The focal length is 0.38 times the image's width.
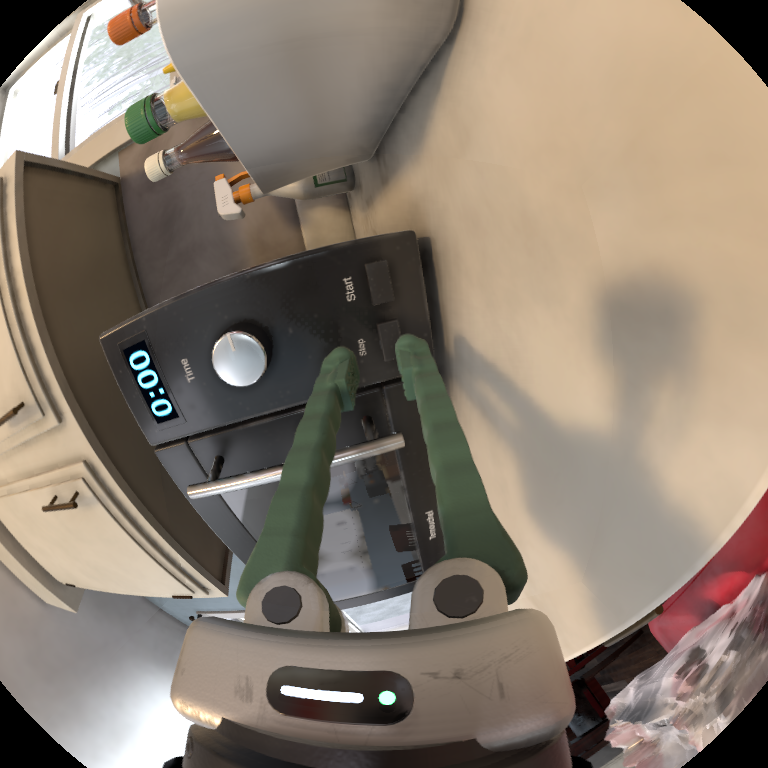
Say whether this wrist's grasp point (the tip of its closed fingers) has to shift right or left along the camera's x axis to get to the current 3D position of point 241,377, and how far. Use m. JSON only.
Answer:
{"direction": "left", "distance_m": 0.091}

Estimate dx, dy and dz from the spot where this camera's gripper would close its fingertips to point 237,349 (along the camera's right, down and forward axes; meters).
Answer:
(-0.090, -0.009, -0.001)

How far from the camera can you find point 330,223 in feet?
1.622

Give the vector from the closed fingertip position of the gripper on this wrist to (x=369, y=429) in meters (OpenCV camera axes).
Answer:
(-0.007, 0.048, 0.048)

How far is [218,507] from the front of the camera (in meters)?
0.246

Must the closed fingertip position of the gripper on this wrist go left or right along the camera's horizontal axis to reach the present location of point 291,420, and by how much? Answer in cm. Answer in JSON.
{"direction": "left", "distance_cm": 7.0}

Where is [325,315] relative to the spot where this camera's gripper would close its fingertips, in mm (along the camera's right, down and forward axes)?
(-37, -35, 26)

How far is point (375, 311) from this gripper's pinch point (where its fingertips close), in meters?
0.051

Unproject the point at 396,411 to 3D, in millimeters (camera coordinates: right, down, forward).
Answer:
(10, 23, 245)

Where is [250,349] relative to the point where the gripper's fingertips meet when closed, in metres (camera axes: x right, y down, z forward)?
(-0.082, -0.009, 0.001)

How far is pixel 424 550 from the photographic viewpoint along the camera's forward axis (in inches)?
13.78

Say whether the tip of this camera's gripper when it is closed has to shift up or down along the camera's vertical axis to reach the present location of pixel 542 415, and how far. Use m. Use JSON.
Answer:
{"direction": "down", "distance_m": 0.029}

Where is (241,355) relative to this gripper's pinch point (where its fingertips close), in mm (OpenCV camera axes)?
(-88, -5, 1)

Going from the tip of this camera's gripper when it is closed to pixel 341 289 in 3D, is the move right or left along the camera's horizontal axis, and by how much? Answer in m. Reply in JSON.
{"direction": "left", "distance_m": 0.025}

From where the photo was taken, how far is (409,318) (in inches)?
8.41

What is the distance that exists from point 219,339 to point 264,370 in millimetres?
37

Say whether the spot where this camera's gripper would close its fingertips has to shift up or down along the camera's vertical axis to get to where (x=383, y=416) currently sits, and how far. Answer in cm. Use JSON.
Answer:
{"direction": "down", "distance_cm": 4.0}

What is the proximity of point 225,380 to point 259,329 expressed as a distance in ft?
0.137

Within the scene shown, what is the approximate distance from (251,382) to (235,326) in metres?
0.039

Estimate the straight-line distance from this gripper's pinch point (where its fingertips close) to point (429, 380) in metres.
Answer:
0.056
